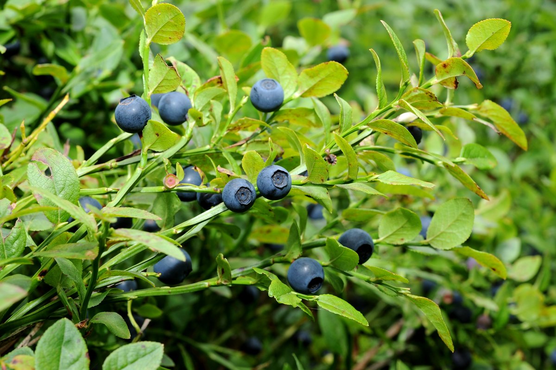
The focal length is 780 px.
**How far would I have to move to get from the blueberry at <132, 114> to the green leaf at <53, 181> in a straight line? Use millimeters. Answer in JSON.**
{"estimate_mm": 22}

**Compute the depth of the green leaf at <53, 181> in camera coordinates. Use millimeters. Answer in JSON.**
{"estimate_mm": 163}

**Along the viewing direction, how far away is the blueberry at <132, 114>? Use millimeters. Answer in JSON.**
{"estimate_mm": 169}

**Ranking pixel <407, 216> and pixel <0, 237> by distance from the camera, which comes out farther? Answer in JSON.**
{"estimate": "pixel <407, 216>"}

